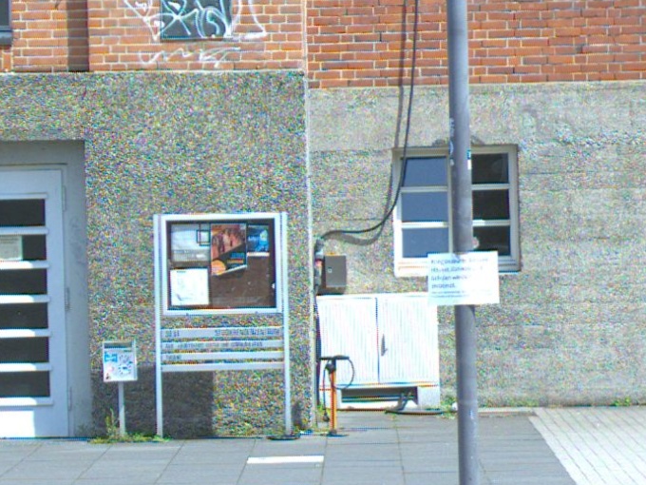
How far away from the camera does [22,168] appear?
91.5 feet

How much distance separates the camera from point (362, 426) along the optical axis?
27.4 metres

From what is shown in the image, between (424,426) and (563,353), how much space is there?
2837 mm

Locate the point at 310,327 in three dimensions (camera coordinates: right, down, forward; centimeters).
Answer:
(-11, 70, 2689)

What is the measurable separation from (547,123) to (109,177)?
4.71 m

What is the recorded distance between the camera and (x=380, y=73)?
99.7 feet

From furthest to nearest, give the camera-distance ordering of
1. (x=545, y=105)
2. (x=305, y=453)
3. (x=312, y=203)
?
(x=545, y=105)
(x=312, y=203)
(x=305, y=453)

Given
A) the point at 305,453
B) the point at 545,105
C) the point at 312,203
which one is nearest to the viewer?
the point at 305,453

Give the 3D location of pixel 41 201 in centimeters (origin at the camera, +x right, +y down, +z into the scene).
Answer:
(-241, -36, 2792)

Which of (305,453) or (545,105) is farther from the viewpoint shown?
(545,105)

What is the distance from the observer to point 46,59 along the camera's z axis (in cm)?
2767

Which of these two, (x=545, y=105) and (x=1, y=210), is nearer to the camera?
(x=1, y=210)

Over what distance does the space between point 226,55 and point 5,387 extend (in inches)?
134

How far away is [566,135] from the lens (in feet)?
99.5

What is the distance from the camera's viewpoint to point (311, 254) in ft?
88.3

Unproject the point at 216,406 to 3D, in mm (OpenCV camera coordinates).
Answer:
(-903, 1371, 27455)

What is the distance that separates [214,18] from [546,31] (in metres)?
4.13

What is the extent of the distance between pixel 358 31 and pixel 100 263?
13.3 ft

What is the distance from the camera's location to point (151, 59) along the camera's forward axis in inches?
1083

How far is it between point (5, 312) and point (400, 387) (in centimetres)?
416

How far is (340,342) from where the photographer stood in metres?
27.6

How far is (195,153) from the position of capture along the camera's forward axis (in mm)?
27467
